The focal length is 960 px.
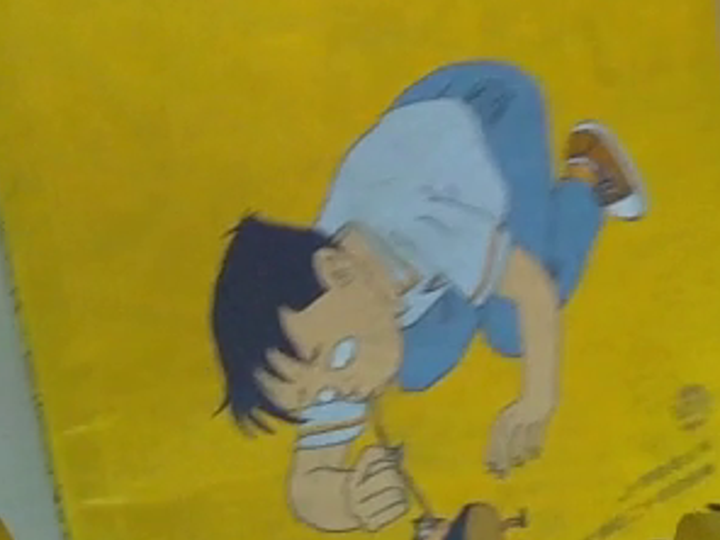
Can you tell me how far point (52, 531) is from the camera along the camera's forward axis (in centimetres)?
15.9

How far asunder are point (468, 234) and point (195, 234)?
52 millimetres

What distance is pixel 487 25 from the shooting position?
0.174m

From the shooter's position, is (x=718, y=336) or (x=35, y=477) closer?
(x=35, y=477)

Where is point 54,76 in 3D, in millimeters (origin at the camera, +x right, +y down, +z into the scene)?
(-47, -30, 144)

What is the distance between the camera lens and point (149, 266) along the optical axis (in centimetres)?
15.2

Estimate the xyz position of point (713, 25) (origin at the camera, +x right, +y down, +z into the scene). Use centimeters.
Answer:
(7.3, -5.1, 19.6)

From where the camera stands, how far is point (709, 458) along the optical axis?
0.685 ft

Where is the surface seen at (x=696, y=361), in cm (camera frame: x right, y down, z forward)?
(7.1, 1.9, 20.5)

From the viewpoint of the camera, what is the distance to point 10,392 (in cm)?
15.4

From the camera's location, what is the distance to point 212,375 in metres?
0.159

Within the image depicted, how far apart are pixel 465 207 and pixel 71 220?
0.071 m

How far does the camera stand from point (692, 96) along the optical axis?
0.196 m

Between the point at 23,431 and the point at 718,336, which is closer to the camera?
the point at 23,431

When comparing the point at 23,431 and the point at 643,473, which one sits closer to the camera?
the point at 23,431

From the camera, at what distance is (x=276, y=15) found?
157mm

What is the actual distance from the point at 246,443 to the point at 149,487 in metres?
0.017

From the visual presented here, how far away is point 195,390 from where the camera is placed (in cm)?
15.7

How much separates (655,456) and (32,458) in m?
0.123

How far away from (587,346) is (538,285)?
17mm

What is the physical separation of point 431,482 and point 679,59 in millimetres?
98
